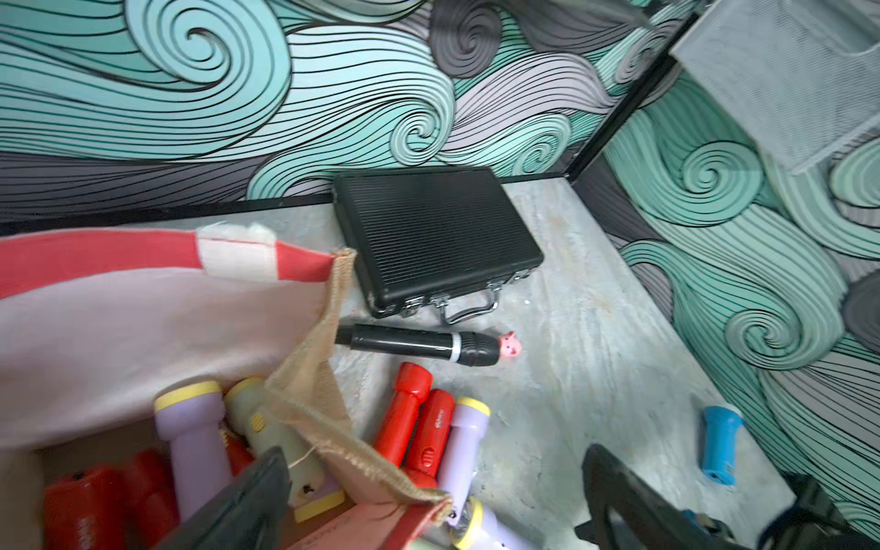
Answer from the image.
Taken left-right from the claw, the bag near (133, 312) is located 7.0 inches to the left.
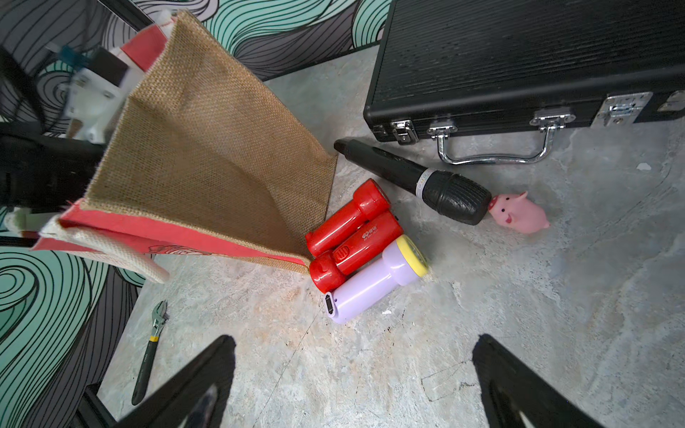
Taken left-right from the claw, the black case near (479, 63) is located 5.4 inches to the right.
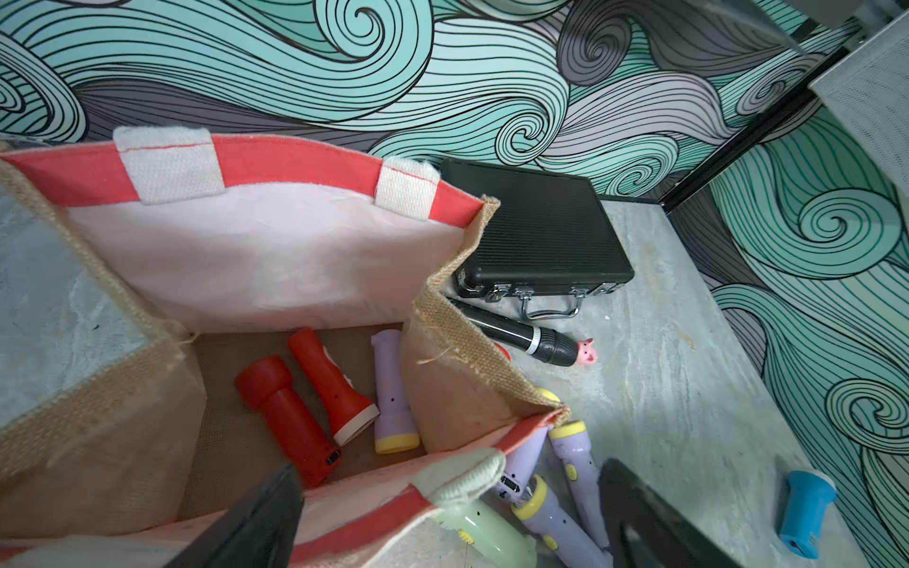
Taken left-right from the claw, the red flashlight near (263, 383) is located 6.8 inches to the left.
